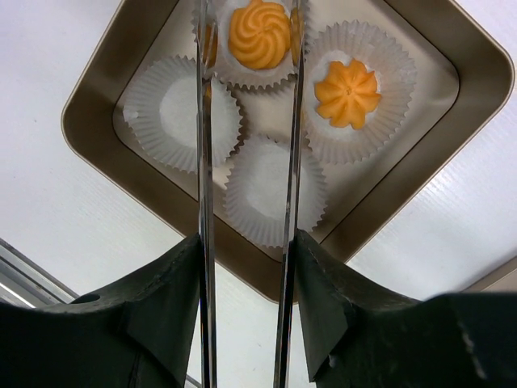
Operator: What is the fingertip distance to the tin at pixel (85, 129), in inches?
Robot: 5.1
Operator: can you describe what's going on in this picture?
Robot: a gripper with two long, shiny fingers is reaching over a square tray with rounded corners on a white surface. the tray holds four white fluted paper liners, two with an orange swirly or flower-shaped treat and two with nothing in them. the gripper fingers are on either side of the treat near the top.
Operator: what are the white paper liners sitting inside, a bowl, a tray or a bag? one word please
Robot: tray
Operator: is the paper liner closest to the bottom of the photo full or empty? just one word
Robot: empty
